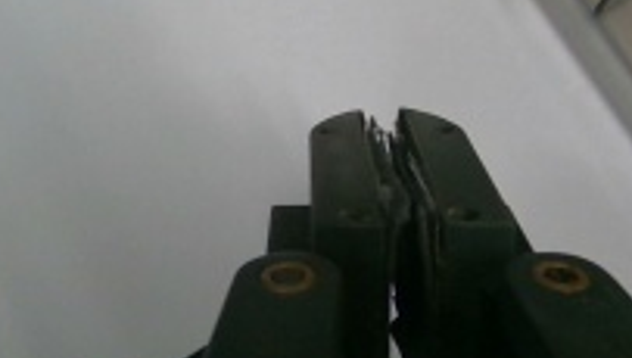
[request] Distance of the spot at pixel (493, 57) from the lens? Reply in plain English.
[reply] Measured from the camera, the spot at pixel (493, 57) is 15.1 centimeters away.
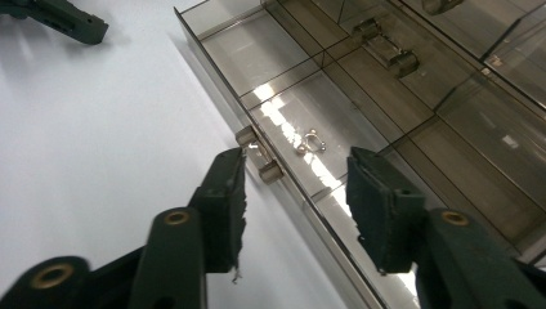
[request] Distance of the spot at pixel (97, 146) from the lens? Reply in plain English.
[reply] Measured from the camera, the spot at pixel (97, 146) is 17.5 centimeters away.
